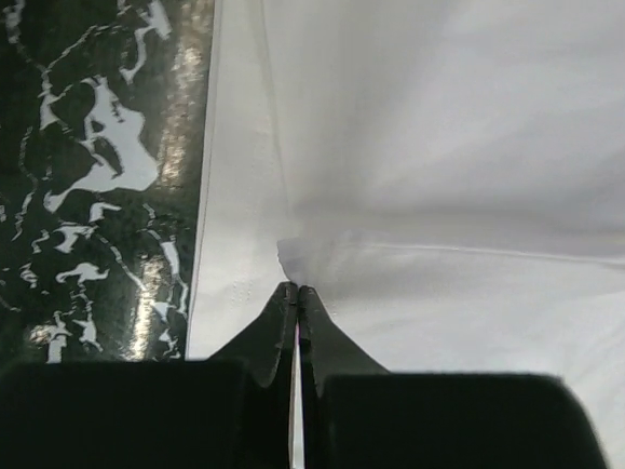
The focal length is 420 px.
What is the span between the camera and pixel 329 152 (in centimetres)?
14.2

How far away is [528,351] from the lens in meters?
0.20

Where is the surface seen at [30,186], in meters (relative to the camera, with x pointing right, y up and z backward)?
(-0.103, 0.018, -0.151)

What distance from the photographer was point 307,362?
0.264ft

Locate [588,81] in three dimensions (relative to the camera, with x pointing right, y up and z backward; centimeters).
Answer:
(8.4, 4.6, -12.8)

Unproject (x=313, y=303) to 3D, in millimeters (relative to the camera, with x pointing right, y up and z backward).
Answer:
(0, -20, -121)

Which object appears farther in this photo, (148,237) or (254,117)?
(148,237)

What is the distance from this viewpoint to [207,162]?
14.5 centimetres

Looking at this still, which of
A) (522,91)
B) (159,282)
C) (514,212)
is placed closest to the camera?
(522,91)

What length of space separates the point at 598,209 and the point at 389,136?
83mm

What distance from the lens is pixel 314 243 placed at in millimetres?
163

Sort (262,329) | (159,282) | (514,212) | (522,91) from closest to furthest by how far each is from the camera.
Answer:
1. (262,329)
2. (522,91)
3. (514,212)
4. (159,282)

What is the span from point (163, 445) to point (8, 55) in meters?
0.14

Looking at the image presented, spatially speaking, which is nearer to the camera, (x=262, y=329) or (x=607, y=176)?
(x=262, y=329)

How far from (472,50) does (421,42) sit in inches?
0.60

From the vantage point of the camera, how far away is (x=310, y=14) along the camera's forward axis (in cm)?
11.9

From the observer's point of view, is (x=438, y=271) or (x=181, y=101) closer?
(x=181, y=101)

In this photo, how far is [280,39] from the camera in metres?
0.12

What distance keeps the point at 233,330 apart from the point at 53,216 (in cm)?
8.8

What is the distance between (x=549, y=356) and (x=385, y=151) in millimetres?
133

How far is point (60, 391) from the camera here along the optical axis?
0.03 m

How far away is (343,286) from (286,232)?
0.03 metres

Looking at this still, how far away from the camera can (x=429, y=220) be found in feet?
0.52
